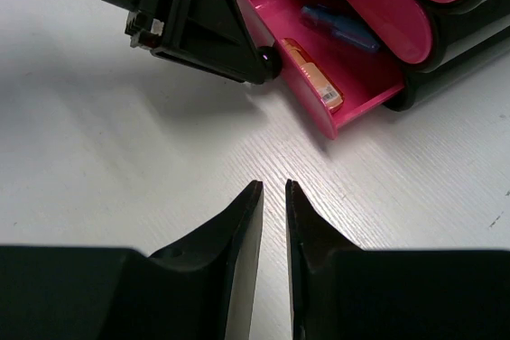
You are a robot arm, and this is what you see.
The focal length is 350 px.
I need to move sideways to line up with the blue pen, and the move is 0.06 meters right.
